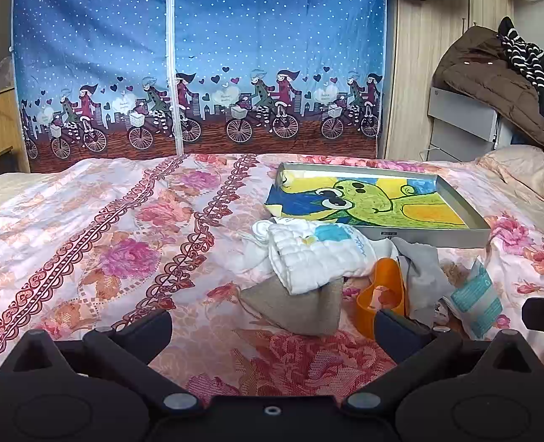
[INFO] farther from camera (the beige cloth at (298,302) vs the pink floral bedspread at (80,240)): The pink floral bedspread.
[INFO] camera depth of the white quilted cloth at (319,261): 34 centimeters.
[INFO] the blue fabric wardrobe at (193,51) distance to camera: 99 centimeters.
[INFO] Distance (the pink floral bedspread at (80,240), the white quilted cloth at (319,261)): 36 centimeters.
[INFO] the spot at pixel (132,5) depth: 86 centimeters.
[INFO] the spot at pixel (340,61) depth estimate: 110 centimeters.
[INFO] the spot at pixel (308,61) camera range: 108 centimeters.
